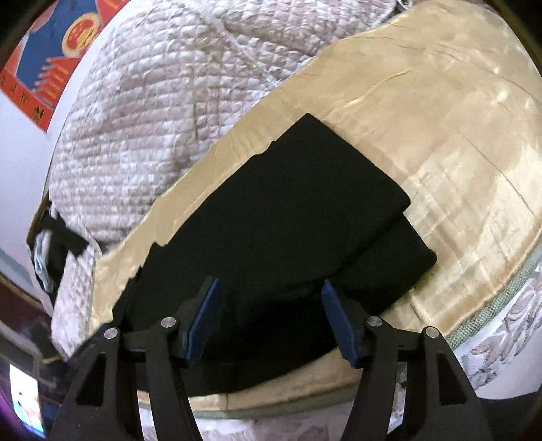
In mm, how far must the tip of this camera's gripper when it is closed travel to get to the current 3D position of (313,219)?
49

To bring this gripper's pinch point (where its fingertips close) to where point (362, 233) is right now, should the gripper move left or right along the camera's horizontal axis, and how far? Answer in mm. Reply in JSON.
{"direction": "right", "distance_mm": 50}

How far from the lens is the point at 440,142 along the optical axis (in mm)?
98

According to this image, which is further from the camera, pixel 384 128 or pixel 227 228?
pixel 227 228

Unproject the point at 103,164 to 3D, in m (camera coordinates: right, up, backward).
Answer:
(-0.490, 0.187, -0.450)

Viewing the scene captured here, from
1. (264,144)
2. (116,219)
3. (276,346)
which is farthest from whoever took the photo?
(116,219)

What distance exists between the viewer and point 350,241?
0.11 metres

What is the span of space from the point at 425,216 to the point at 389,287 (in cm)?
4.6

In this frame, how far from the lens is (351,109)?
0.18 metres

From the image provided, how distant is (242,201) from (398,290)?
143 millimetres

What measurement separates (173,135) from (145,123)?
0.09 meters

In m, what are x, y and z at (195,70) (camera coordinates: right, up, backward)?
(-0.163, 0.344, -0.339)

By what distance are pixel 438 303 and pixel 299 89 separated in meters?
0.34

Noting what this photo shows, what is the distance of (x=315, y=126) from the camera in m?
0.17

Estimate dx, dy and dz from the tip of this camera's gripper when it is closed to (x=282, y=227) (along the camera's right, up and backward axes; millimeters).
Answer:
(7, 37, -15)

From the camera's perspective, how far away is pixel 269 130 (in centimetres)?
28.2

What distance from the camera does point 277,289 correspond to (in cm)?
12.1

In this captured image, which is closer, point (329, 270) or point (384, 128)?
point (329, 270)

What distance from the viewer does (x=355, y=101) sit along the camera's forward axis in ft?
0.59

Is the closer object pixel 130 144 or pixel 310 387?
pixel 310 387

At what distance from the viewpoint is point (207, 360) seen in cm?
13.3

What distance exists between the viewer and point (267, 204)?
0.534 feet

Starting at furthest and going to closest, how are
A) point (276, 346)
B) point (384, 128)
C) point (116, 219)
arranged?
point (116, 219), point (384, 128), point (276, 346)

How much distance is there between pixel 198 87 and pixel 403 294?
50.6cm

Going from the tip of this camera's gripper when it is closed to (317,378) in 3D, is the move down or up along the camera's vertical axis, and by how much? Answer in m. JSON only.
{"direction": "down", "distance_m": 0.050}

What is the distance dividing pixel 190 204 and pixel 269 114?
0.20m

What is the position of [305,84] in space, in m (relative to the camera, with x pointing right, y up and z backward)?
(0.058, 0.235, -0.281)
